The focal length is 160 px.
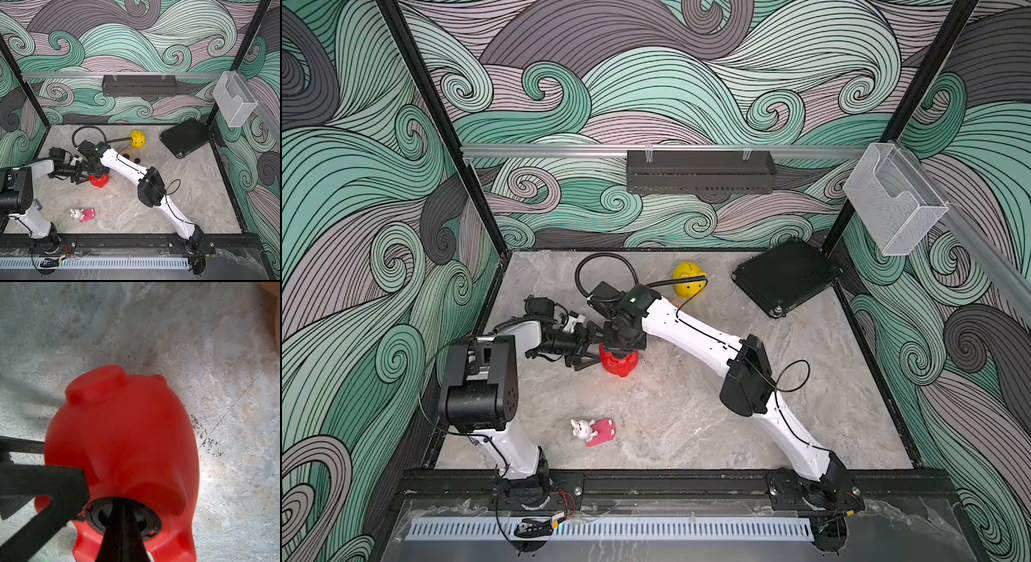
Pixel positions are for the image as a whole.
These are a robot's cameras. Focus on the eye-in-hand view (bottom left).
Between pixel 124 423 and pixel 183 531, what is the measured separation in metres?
0.067

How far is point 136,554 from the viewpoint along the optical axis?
0.204 feet

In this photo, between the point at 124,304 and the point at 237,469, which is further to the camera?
the point at 237,469

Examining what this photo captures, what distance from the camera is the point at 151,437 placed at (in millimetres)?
83

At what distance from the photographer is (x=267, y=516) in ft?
0.637

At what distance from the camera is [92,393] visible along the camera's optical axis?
0.085 meters

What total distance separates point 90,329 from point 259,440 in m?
0.190

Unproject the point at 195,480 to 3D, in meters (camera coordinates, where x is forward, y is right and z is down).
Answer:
(0.101, 0.032, 0.032)

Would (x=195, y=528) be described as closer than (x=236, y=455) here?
No

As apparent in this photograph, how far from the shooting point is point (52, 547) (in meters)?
0.238

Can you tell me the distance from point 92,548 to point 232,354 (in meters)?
0.178

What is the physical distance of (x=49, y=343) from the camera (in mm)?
154

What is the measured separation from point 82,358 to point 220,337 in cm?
12.6

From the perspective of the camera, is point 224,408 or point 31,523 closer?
point 31,523

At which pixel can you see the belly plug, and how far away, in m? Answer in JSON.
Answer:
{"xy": [149, 522], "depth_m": 0.089}

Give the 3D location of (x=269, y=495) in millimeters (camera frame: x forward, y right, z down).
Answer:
(187, 132, 71)

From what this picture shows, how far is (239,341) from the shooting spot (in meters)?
0.148

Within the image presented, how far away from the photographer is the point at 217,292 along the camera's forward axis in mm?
139
